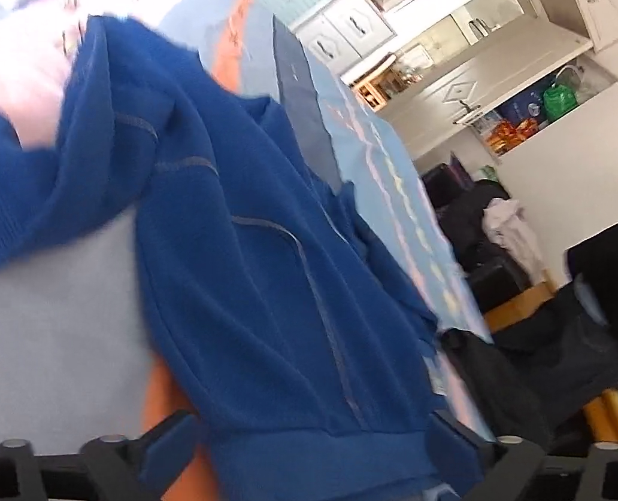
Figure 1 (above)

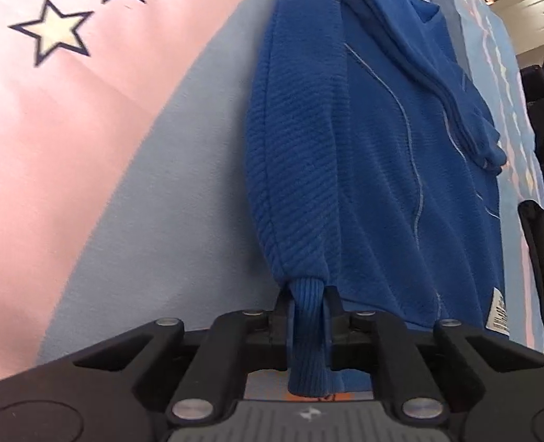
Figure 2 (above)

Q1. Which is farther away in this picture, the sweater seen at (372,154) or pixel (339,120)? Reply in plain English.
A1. Ranking the sweater seen at (372,154) and pixel (339,120) by depth, the farther comes out as the sweater seen at (372,154).

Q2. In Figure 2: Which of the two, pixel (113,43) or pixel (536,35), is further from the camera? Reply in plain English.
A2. Between pixel (113,43) and pixel (536,35), the more distant from the lens is pixel (536,35).

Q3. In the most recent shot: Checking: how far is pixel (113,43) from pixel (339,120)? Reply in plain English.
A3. Pixel (339,120) lies at a distance from pixel (113,43) of about 125 mm.

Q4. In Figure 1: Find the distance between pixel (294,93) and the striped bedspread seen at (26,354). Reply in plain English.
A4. The real-world distance between pixel (294,93) and the striped bedspread seen at (26,354) is approximately 809 mm.

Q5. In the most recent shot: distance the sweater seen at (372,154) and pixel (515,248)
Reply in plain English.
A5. A string stretched from the sweater seen at (372,154) to pixel (515,248) would measure 429 mm.

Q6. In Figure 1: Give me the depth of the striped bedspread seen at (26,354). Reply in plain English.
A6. From the lens, the striped bedspread seen at (26,354) is about 175 mm away.

